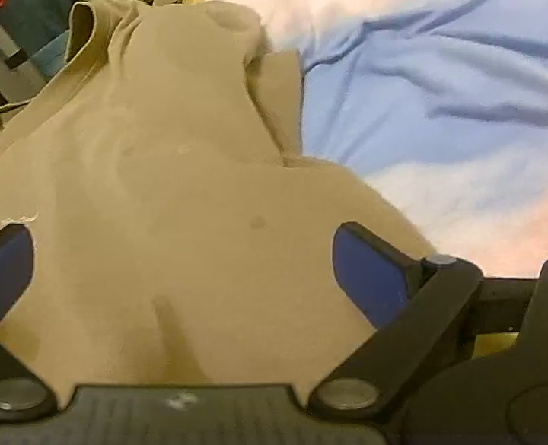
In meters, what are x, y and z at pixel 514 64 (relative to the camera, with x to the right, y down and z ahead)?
(0.111, -0.066, 0.234)

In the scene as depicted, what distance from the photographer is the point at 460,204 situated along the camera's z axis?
21.2cm

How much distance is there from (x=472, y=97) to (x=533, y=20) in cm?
6.0

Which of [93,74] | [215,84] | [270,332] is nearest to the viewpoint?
[270,332]

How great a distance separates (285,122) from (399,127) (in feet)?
0.197

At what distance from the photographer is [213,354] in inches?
7.97

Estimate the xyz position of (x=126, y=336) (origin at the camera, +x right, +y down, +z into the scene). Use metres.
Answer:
(-0.057, 0.047, 0.220)

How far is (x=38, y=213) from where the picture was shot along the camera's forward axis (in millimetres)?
305

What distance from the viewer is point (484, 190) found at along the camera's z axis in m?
0.210

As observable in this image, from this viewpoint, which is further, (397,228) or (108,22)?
(108,22)

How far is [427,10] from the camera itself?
0.291 metres

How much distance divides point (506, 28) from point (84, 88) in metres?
0.290

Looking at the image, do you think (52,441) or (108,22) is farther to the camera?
(108,22)

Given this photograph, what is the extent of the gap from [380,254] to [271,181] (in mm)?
126

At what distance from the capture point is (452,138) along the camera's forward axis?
0.768ft

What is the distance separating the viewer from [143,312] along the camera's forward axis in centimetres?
22.5

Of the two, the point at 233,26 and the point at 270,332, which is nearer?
the point at 270,332

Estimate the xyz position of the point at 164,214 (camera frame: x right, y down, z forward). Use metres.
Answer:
(-0.050, -0.003, 0.257)

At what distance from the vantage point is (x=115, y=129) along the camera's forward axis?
1.058 ft

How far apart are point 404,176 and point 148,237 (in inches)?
4.55

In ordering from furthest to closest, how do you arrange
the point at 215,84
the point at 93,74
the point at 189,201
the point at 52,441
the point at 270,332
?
the point at 93,74, the point at 215,84, the point at 189,201, the point at 270,332, the point at 52,441

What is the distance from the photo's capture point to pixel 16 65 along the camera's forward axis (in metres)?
1.006

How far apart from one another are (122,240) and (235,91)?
95 millimetres
